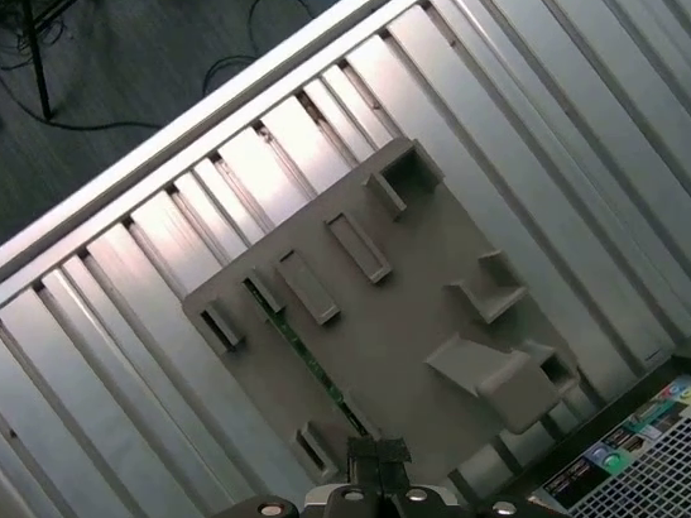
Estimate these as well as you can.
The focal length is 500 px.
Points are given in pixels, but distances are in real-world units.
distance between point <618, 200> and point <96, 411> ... 418 millimetres
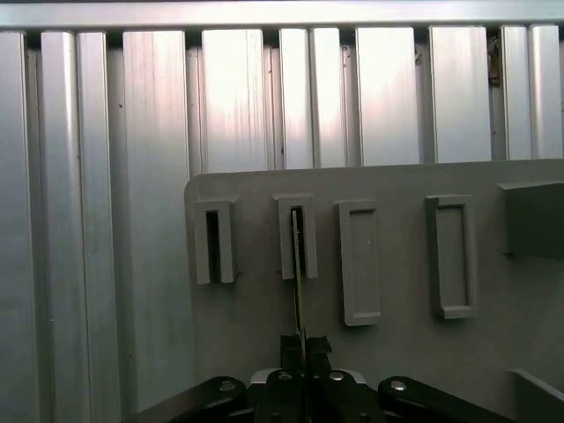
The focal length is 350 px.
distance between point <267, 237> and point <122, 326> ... 87 millimetres
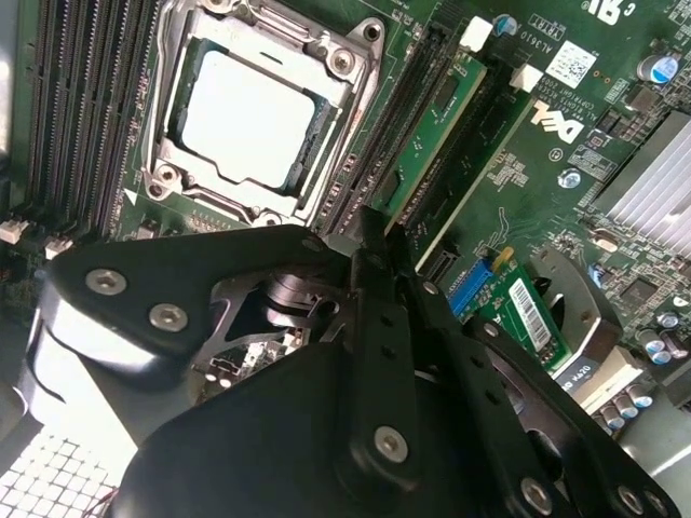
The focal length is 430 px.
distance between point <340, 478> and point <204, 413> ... 23 millimetres
